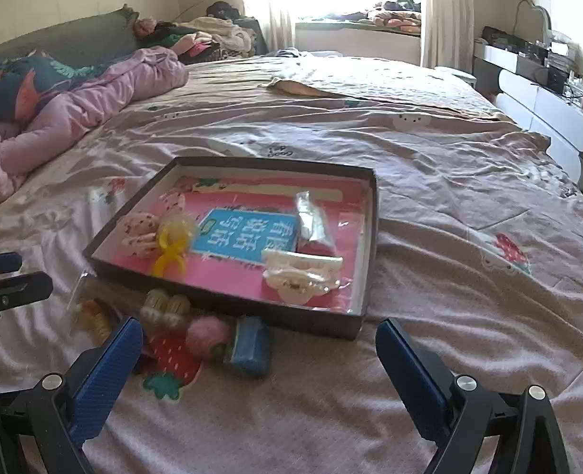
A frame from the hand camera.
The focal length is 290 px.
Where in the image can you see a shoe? Shoe not visible.
In this image, which is closer: pixel (469, 264) or pixel (218, 45)? Pixel (469, 264).
Point to the pink quilt, then give the depth in cm. (72, 128), 66 centimetres
How far is it from pixel (364, 285) over to pixel (277, 148)? Give it in cm. No need to be exact. 33 centimetres.
